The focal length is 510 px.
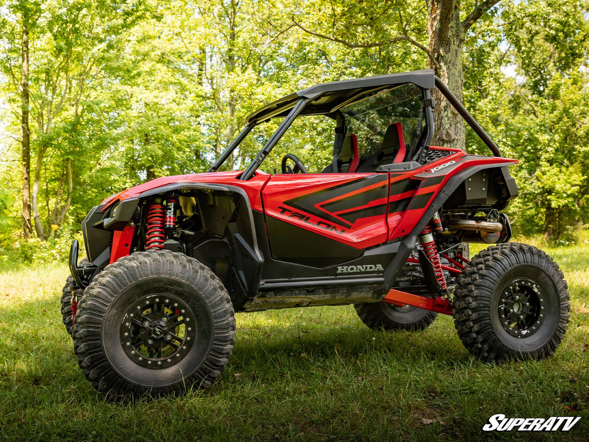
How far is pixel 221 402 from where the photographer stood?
11.1 feet

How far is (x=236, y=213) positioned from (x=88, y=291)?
45.6 inches

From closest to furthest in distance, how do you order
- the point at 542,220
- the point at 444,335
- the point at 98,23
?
1. the point at 444,335
2. the point at 98,23
3. the point at 542,220

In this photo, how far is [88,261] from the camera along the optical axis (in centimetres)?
421

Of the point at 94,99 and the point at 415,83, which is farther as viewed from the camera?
the point at 94,99

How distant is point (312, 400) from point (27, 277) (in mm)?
7282

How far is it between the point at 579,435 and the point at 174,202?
3.06m

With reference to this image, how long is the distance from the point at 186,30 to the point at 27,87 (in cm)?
648

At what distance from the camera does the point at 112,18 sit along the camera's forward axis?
15.7m

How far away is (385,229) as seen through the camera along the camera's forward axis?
416 cm

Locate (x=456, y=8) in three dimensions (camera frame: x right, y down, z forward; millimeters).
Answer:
(2570, -3357, 8070)

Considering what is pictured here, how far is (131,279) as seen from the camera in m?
3.42

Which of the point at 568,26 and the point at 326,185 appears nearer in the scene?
the point at 326,185

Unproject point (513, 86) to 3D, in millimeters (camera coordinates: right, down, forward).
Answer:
(11114, -6818, 25859)

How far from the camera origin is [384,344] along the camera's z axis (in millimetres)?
4996

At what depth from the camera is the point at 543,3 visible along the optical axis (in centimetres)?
1828

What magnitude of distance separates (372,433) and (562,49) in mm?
25584

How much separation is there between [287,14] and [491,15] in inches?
161

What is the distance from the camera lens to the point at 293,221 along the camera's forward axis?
388 cm

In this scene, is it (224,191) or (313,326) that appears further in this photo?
(313,326)

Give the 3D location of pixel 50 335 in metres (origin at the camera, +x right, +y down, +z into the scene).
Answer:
(-2.48, 1.17, 5.18)

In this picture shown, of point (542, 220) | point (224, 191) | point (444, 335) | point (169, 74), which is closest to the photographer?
point (224, 191)

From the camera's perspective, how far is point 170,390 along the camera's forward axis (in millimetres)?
3461
